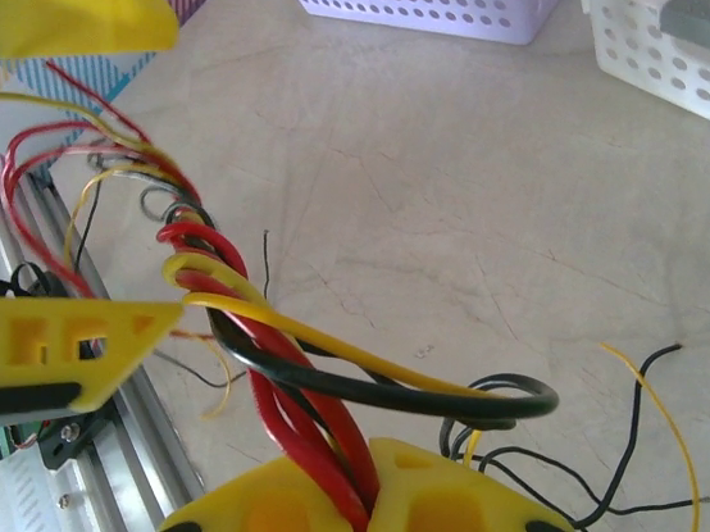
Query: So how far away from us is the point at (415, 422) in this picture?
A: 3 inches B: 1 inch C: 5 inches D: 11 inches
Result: D
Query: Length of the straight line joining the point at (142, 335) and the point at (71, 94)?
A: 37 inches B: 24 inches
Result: B
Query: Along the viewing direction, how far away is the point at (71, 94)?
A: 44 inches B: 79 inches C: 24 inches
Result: C
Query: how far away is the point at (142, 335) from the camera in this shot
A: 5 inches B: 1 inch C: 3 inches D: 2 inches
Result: A
